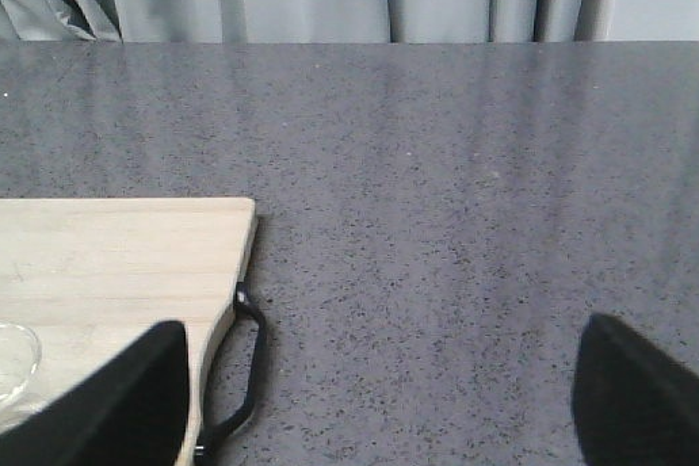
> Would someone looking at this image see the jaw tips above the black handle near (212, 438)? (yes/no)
Yes.
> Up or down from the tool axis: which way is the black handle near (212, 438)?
down
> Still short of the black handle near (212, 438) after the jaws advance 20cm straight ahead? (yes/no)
No.
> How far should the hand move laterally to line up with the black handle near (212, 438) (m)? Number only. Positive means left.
0.079
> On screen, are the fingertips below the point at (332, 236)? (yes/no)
Yes.
